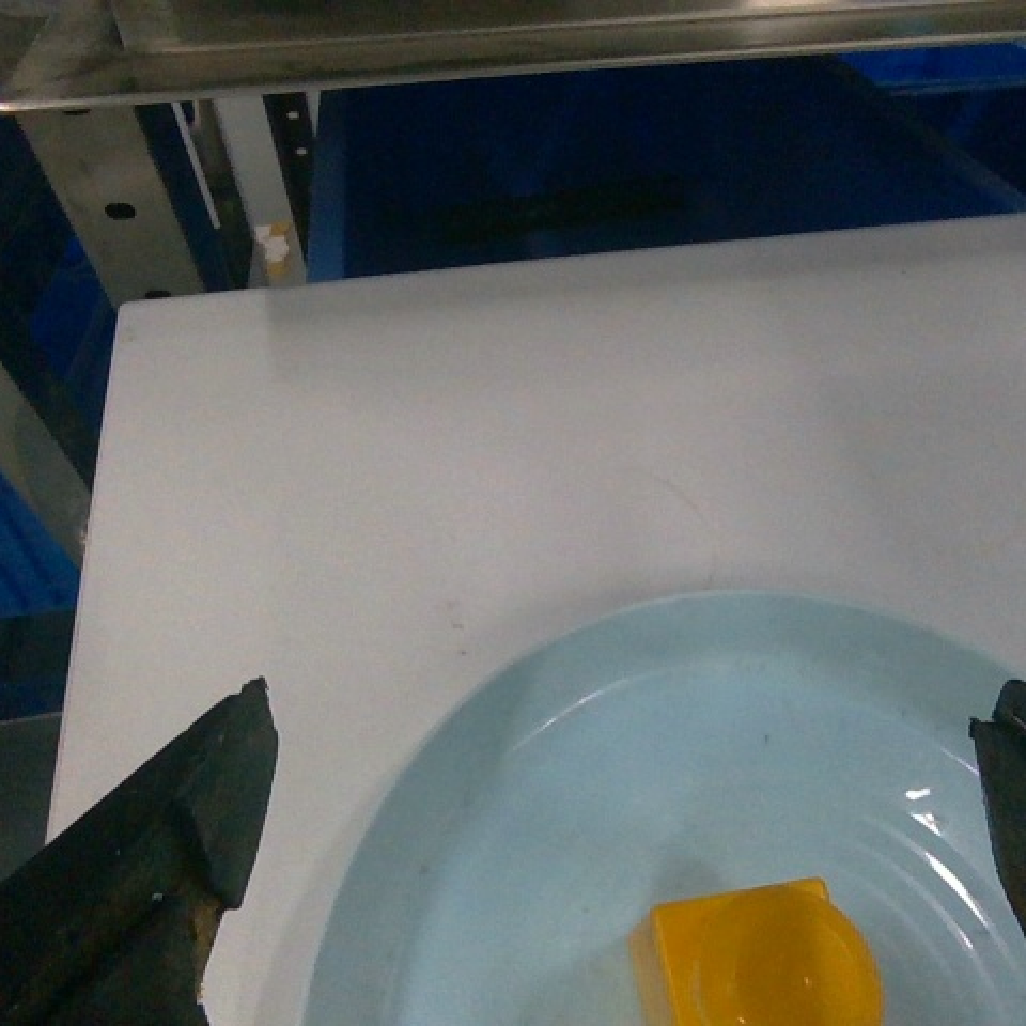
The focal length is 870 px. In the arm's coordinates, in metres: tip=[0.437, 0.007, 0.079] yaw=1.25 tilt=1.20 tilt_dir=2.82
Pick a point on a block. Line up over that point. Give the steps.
Block: pixel (762, 965)
Spot straight below the gripper: (593, 934)
Offset right in the picture ~ 0.021 m
Offset up in the picture ~ -0.017 m
Picture right, in the arm's axes = (cos(yaw), sin(yaw)) = (cos(1.25), sin(1.25)) = (0.315, 0.949)
Picture up, in the arm's axes = (-sin(yaw), cos(yaw)) = (-0.949, 0.315)
Move = offset right * picture right + offset up * picture up = 0.021 * (0.315, 0.949) + (-0.017) * (-0.949, 0.315) = (0.023, 0.015) m
Target = tip + move = (0.437, 0.007) + (0.023, 0.015) = (0.460, 0.022) m
Distance to move = sqrt(0.023**2 + 0.015**2) = 0.027 m
Lined up before the move (within 0.02 m)? 0.027 >= 0.02, so no
